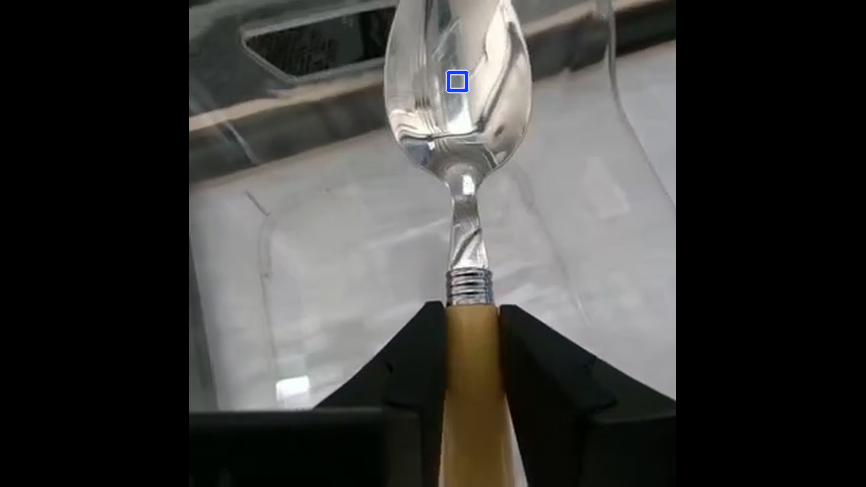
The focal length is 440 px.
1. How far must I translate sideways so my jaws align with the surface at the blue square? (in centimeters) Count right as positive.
-0.4
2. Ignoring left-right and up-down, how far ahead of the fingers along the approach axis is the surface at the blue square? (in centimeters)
2.5
